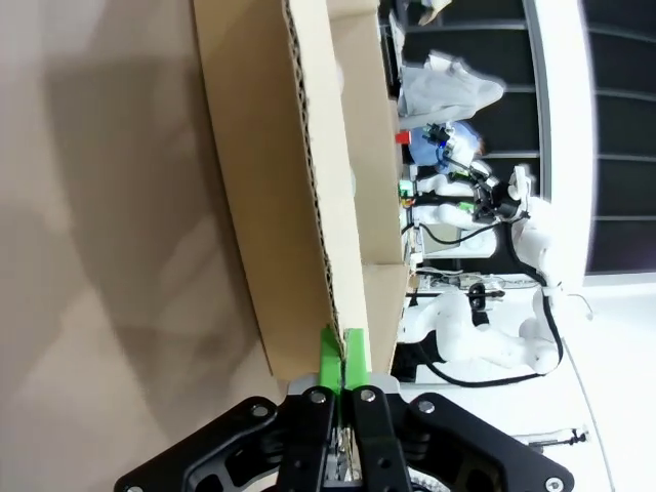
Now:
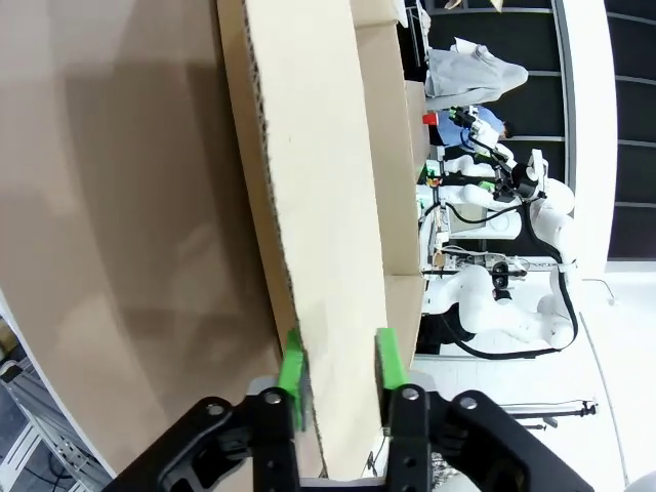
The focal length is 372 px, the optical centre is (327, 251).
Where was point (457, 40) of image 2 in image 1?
[431, 57]
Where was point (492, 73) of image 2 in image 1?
[467, 90]
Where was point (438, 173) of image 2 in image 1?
[411, 193]
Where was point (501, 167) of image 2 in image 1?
[481, 186]
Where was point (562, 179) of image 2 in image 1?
[539, 195]
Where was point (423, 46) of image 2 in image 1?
[397, 64]
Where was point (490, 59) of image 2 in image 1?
[464, 76]
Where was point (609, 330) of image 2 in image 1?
[589, 344]
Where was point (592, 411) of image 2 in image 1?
[582, 439]
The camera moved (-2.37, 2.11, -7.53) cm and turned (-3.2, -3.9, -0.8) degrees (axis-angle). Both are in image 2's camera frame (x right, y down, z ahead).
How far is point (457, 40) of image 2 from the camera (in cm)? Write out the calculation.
Match in image 1: (431, 57)
Lens distortion: too large to triangulate
Depth ~ 279.0 cm
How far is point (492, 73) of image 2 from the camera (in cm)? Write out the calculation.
Match in image 1: (467, 90)
Lens distortion: too large to triangulate
Depth ~ 265.4 cm
